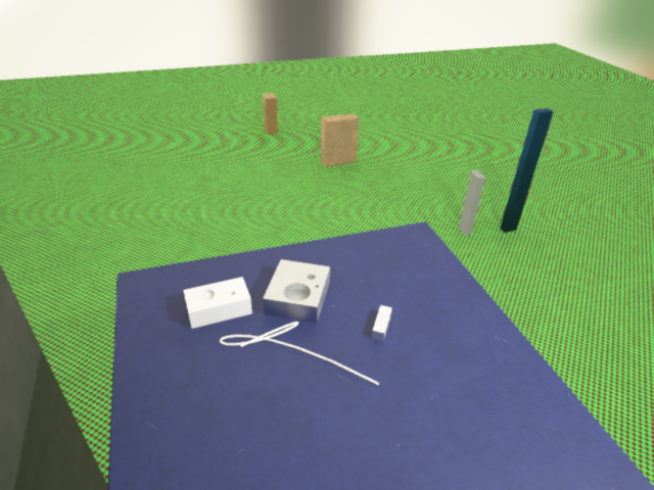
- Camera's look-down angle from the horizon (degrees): 37
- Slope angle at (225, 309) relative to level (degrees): 89
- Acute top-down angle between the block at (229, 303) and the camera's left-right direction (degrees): 21
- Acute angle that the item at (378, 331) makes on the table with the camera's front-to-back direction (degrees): 16
